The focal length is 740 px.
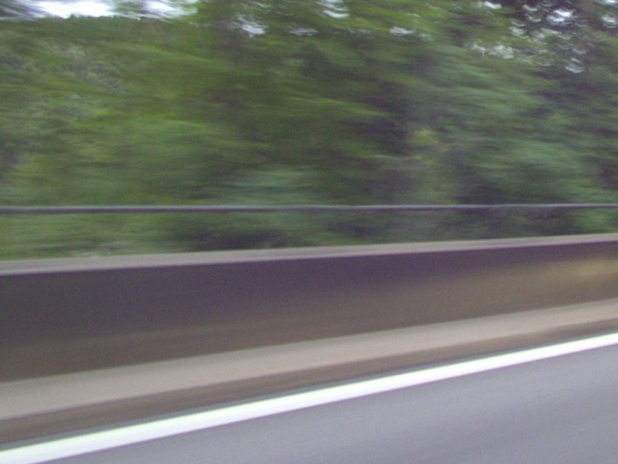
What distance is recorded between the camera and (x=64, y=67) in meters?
32.1

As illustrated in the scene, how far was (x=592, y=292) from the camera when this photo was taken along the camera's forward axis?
8230 millimetres

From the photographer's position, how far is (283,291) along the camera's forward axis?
625 cm

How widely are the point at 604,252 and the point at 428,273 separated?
2.67 m

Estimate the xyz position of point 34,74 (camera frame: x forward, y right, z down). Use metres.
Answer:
(33.37, -11.17, -6.39)

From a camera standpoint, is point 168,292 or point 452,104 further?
point 452,104

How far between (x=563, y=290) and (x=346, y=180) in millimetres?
15687

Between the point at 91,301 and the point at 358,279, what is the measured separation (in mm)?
2194

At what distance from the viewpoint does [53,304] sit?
5465 millimetres

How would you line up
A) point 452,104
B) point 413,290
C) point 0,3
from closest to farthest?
point 413,290 < point 452,104 < point 0,3

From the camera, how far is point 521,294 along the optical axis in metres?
7.62

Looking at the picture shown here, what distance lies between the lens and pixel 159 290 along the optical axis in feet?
19.0

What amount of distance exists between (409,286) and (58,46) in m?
28.7

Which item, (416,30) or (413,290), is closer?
(413,290)

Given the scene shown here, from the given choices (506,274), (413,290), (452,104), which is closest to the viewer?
(413,290)

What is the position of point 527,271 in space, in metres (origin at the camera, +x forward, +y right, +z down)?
(7.63, 2.33, 0.42)

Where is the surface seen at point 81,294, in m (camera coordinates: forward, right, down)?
(5.53, -1.52, 0.40)

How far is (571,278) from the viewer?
26.2ft

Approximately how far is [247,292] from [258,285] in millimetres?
111

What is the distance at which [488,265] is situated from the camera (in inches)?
291

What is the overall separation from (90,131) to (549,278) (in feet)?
82.7

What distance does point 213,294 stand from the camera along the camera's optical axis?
5.98 m
